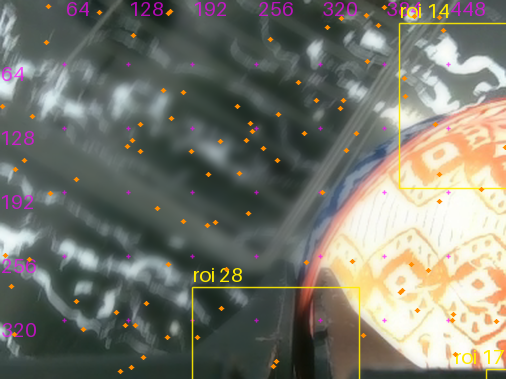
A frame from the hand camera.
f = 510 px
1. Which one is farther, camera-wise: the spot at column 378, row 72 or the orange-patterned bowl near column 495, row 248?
That's the spot at column 378, row 72.
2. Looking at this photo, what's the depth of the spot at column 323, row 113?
393 mm.
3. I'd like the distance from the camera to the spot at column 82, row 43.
Depth: 406 mm.
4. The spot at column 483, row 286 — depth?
About 169 mm.
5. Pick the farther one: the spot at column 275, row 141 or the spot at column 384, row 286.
The spot at column 275, row 141 is farther.
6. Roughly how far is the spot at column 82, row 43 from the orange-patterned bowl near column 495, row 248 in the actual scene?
It's about 344 mm.
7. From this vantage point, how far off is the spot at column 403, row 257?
168 mm or so.
